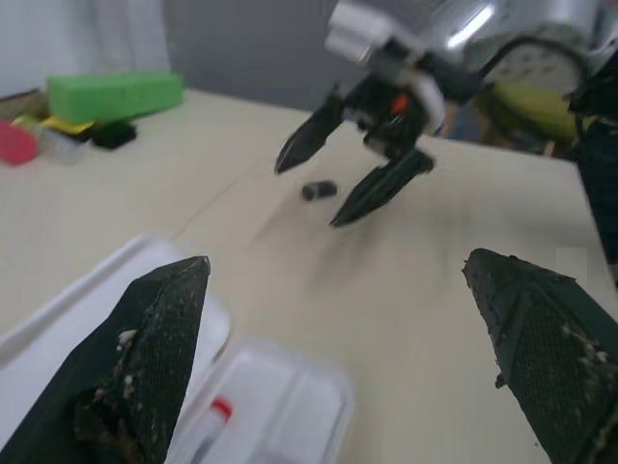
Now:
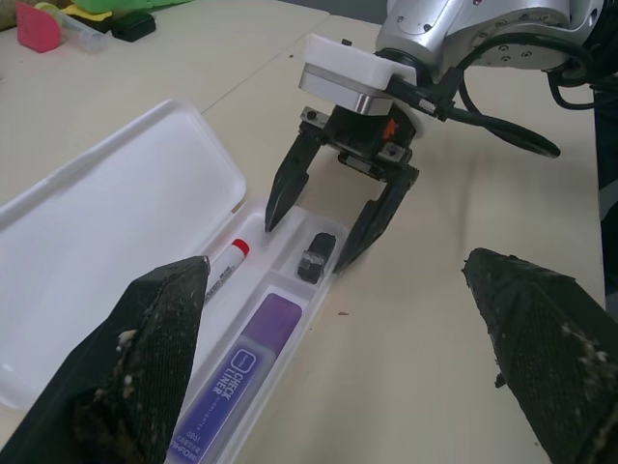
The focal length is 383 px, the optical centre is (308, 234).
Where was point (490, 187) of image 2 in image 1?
hidden
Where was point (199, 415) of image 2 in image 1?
out of view
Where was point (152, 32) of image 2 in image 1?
[132, 140]
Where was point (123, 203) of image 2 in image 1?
hidden
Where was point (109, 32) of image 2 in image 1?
[89, 140]
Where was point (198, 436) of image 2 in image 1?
out of view
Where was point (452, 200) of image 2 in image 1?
[462, 324]
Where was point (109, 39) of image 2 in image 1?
[88, 148]
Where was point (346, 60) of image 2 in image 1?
moved
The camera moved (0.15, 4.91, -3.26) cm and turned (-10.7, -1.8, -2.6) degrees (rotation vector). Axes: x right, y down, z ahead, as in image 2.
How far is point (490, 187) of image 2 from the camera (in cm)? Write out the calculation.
Match in image 1: hidden, so can't triangulate
Estimated depth ≈ 34.1 cm
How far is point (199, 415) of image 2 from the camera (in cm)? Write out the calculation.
Match in image 1: out of view, so can't triangulate
Estimated depth ≈ 19.6 cm
